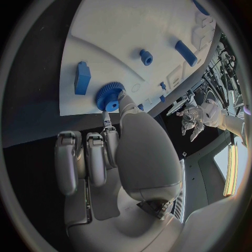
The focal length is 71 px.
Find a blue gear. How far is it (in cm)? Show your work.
Position in the image: (108, 96)
Opposite edges: (103, 110), (114, 82)
Size in pixels = √((114 - 103)² + (110 - 82)²) = 30 px
Actual size ≈ 4.9 cm
Distance from the camera = focal length · actual size / size in pixels = 71 · 4.9 / 30 = 11.6 cm
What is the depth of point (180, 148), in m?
2.03
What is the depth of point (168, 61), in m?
0.10
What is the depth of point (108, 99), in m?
0.11
